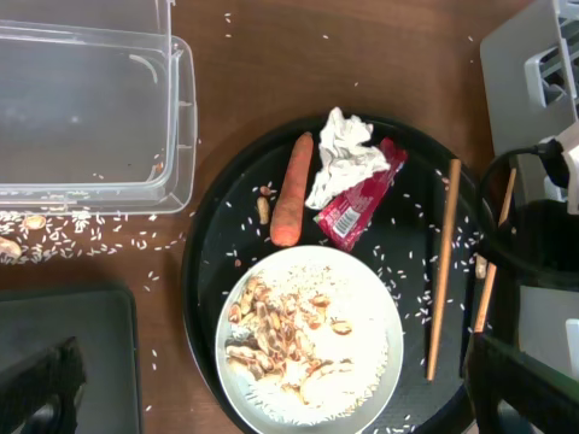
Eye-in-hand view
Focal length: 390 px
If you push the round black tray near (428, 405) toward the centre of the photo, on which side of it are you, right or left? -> Right.
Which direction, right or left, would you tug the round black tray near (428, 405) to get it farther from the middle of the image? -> Right.
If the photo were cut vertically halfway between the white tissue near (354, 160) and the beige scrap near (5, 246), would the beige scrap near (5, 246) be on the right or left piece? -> Left.
